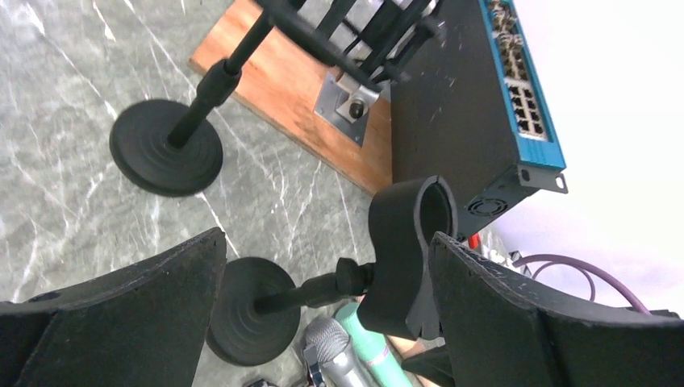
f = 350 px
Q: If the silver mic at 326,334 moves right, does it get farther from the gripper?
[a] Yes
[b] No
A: b
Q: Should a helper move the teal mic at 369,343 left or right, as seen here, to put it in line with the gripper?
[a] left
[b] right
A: a
